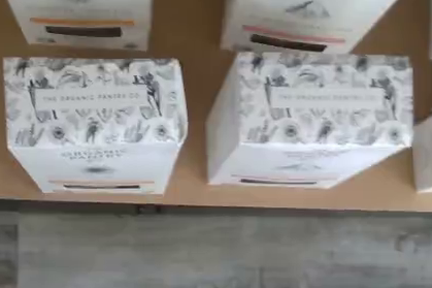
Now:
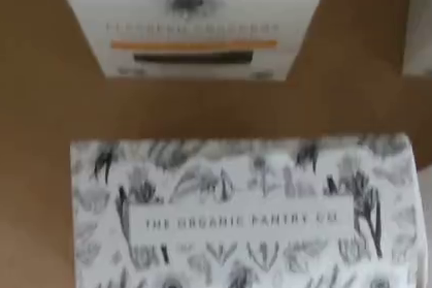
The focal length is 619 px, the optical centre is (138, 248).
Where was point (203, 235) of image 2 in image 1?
[73, 105]
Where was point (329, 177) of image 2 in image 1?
[135, 75]
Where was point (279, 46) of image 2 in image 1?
[136, 25]
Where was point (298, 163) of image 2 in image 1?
[120, 68]
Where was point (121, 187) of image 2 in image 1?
[30, 79]
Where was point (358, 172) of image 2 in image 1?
[148, 73]
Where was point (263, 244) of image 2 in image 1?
[104, 109]
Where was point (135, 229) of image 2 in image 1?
[38, 101]
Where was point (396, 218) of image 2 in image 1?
[167, 95]
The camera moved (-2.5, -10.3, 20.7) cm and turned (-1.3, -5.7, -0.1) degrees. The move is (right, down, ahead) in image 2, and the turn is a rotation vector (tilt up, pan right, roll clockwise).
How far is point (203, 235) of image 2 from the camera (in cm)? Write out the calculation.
Match in image 1: (73, 105)
Lens distortion: small
With the camera's turn undone = (73, 105) rotated by (1.3, 5.7, 0.1) degrees = (135, 91)
Shift in y = 91 - 235 = -144 px
Pixels from centre = 91 - 248 = -157 px
Depth = (focal length * move down - pixels from centre * move ahead) / shift = (619 * (-10.3) - (-157) * 20.7) / (-144) = (-6375.7 - (-3249.9)) / (-144) = -3125.8 / (-144) = 21.7 cm
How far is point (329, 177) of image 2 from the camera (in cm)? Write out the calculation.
Match in image 1: (135, 75)
Lens distortion: small
With the camera's turn undone = (135, 75) rotated by (1.3, 5.7, 0.1) degrees = (197, 59)
Shift in x = 197 - 329 = -132 px
Pixels from centre = 197 - 138 = 59 px
Depth = (focal length * move right - pixels from centre * move ahead) / shift = (619 * (-2.5) - 59 * 20.7) / (-132) = (-1547.5 - 1221.3) / (-132) = -2768.8 / (-132) = 21.0 cm
